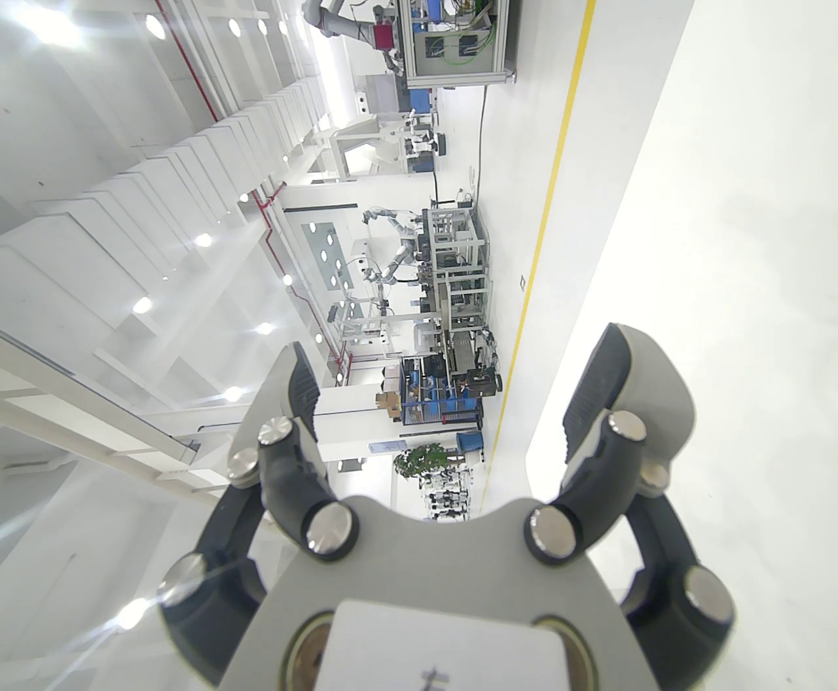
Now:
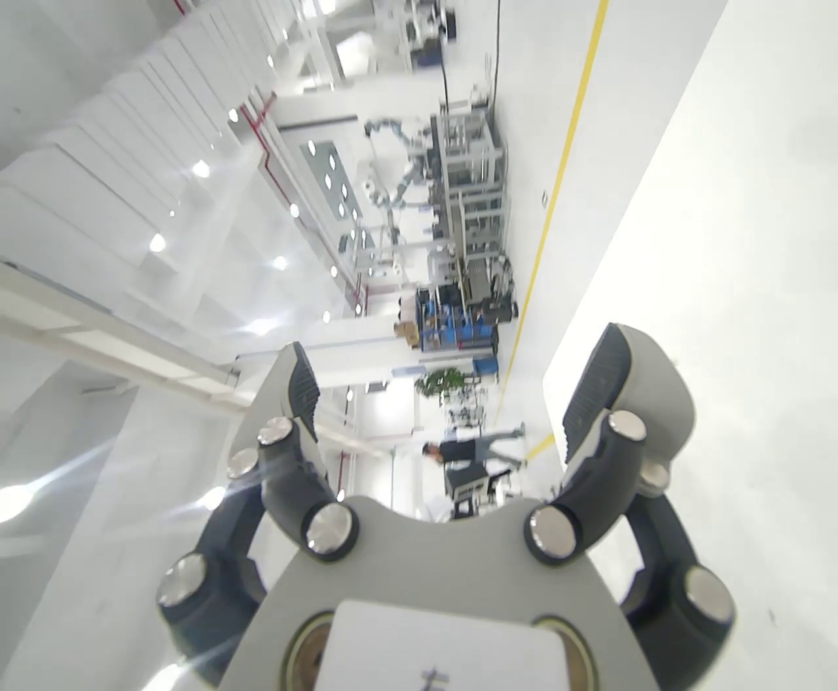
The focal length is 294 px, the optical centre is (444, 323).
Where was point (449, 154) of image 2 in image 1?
[438, 240]
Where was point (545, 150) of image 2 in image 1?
[521, 241]
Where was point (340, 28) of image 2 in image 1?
[349, 139]
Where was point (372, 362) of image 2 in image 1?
[350, 436]
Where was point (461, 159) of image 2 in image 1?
[448, 245]
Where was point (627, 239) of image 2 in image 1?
[587, 336]
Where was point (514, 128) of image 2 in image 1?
[495, 222]
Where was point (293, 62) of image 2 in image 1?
[305, 160]
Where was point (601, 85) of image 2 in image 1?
[563, 199]
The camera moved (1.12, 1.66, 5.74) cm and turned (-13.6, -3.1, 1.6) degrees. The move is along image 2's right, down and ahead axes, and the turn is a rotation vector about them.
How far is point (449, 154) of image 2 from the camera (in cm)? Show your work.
In image 1: (438, 240)
Lens distortion: small
Without the rotation = (438, 240) rotated by (13.6, 3.1, -1.6) degrees = (451, 158)
Disparity in y = 158 - 154 = 4 px, too small to triangulate
Estimated depth ~ 380.5 cm
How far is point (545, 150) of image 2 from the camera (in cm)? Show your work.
In image 1: (521, 241)
Lens distortion: small
Without the rotation = (521, 241) rotated by (13.6, 3.1, -1.6) degrees = (544, 154)
Disparity in y = 154 - 150 = 4 px, too small to triangulate
Estimated depth ~ 248.4 cm
